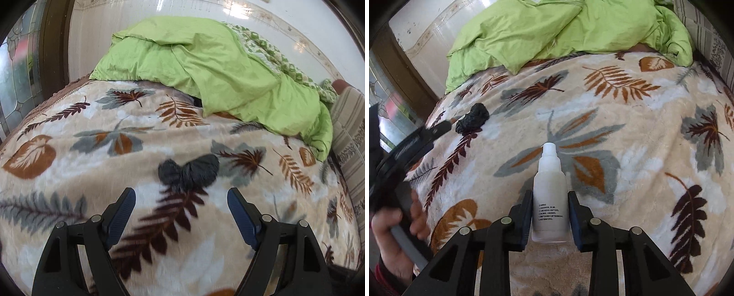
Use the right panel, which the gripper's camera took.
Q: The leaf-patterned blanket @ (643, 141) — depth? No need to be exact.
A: 14cm.
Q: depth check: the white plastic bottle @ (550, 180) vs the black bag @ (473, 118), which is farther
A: The black bag.
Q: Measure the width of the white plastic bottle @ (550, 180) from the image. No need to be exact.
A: 3cm.
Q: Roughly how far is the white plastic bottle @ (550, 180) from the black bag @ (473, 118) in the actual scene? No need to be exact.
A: 21cm.
